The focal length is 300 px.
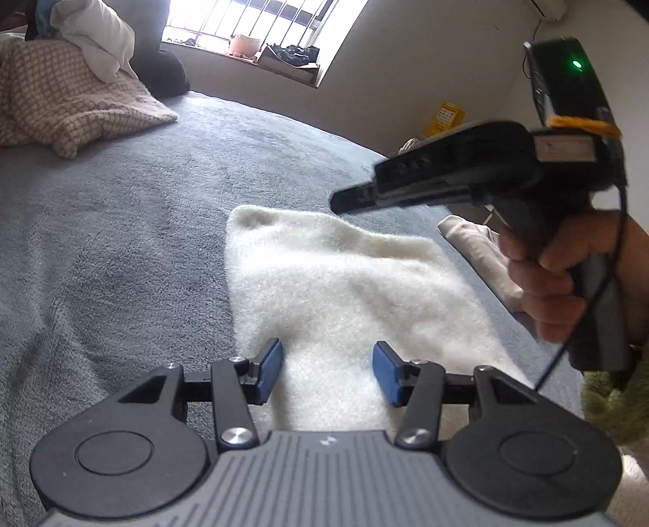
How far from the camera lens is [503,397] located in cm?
7.8

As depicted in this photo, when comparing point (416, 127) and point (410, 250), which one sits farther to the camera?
point (416, 127)

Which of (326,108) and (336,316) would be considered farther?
(326,108)

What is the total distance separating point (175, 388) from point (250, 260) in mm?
146

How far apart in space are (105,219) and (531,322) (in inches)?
26.62

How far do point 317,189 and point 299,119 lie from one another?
1357 millimetres

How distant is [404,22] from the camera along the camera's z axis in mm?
1262

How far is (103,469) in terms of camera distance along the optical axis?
39mm

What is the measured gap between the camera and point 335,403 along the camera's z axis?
134 mm

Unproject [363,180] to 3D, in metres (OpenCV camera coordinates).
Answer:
(0.082, -0.215, 0.650)

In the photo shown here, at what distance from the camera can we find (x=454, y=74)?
4.979ft

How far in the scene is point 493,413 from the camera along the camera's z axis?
0.205 ft

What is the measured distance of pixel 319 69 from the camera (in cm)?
154.2

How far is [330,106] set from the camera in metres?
1.563

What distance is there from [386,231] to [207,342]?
0.346 metres

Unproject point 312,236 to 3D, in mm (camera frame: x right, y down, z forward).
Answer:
(-12, -35, 262)

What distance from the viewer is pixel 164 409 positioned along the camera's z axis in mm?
65

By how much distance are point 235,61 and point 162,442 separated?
1776mm

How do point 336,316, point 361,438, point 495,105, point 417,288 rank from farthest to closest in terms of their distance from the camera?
point 495,105 > point 417,288 > point 336,316 > point 361,438

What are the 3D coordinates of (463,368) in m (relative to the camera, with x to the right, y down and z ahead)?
(0.091, 0.061, 0.180)

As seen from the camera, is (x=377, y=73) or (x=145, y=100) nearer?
(x=145, y=100)

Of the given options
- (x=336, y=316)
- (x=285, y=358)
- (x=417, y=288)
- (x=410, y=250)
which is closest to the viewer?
(x=285, y=358)

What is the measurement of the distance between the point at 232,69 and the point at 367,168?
117.2 centimetres
